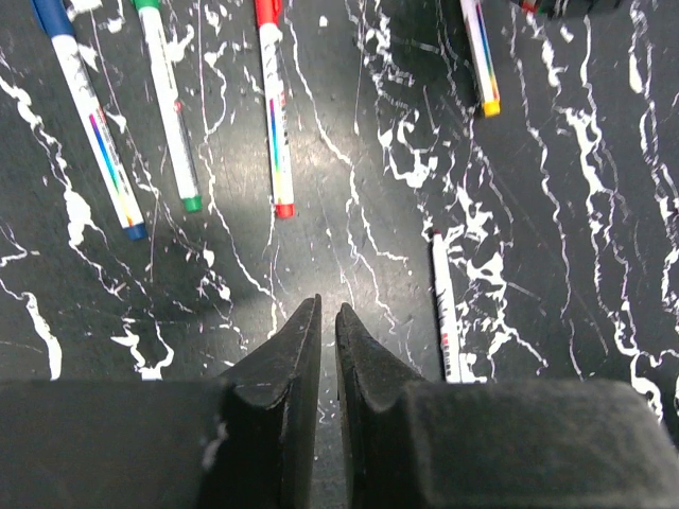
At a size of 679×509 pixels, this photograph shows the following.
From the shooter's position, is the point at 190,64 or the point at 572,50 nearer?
the point at 190,64

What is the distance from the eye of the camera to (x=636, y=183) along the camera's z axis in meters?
0.301

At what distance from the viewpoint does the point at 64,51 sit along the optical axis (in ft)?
0.636

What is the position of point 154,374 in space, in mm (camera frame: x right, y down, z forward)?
(-99, 65, 230)

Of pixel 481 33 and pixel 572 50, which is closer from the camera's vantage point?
pixel 481 33

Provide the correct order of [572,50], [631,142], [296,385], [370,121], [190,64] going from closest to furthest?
1. [296,385]
2. [190,64]
3. [370,121]
4. [572,50]
5. [631,142]

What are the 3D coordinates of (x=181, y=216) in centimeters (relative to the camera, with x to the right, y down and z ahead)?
(-8.1, -2.2, 22.4)

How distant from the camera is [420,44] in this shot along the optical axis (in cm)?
24.8

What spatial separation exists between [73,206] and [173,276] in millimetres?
60

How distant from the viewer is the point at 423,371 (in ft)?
0.896

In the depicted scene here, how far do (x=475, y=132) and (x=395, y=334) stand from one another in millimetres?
138

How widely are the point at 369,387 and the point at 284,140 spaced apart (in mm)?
176

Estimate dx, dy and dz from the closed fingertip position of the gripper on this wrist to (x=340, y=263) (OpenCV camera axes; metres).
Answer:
(0.007, -0.015, 0.101)

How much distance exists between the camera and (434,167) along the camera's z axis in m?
0.259

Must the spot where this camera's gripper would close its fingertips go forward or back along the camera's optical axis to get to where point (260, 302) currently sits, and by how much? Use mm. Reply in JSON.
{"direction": "forward", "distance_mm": 91}

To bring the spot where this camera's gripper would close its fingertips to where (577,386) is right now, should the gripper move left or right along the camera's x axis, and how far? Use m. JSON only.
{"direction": "right", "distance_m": 0.022}

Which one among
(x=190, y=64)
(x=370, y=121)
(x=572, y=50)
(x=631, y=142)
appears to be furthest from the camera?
(x=631, y=142)

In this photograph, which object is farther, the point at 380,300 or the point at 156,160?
the point at 380,300

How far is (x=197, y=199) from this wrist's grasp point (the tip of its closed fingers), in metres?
0.109

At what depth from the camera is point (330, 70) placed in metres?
0.236

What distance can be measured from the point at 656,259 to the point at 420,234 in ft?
0.654

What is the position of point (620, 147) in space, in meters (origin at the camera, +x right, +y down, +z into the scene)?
(0.205, -0.078, 0.294)

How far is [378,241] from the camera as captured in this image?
0.836 feet

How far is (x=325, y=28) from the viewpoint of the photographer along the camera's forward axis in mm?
233

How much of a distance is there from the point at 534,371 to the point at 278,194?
0.722 ft

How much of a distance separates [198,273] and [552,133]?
24.5 cm

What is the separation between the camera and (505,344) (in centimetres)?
28.7
